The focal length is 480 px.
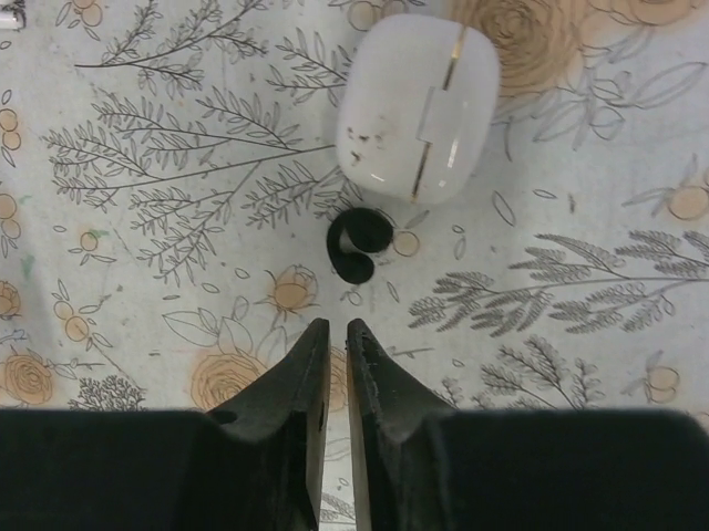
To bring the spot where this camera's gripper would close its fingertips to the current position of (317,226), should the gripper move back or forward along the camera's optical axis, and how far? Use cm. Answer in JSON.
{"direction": "forward", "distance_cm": 2.8}

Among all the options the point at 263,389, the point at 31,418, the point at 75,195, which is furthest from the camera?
the point at 75,195

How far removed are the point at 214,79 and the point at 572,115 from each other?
0.401 ft

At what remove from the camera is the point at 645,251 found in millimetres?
158

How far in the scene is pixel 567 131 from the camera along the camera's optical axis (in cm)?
15.4

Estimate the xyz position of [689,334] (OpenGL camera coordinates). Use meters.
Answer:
(0.111, -0.023, -0.161)

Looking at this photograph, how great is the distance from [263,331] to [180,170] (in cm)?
7.0

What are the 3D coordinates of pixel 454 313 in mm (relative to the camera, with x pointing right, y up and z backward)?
(36, -18, -175)

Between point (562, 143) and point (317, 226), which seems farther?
point (317, 226)

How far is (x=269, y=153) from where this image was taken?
0.571ft

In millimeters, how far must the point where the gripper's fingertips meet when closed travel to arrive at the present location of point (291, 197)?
56

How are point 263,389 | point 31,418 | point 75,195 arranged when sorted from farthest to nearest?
1. point 75,195
2. point 263,389
3. point 31,418

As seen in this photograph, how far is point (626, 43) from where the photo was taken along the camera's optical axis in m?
0.145

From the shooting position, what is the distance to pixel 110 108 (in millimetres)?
182

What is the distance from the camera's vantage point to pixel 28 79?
7.29 inches

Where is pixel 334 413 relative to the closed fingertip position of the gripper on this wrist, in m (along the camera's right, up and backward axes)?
(-0.003, -0.040, -0.045)

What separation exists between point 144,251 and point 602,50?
7.00 inches

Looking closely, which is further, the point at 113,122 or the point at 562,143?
the point at 113,122

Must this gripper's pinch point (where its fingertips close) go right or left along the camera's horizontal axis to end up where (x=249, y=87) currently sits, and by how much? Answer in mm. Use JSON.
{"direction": "left", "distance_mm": 32}

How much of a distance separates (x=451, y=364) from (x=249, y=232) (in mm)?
91

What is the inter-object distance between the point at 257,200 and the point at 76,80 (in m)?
0.086

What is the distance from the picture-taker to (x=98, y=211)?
0.193 m

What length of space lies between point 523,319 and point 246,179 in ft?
0.368

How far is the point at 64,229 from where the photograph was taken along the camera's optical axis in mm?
198

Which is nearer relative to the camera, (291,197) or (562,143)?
(562,143)

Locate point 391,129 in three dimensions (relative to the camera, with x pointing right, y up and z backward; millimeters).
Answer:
(11, 39, -140)

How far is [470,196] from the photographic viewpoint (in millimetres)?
164
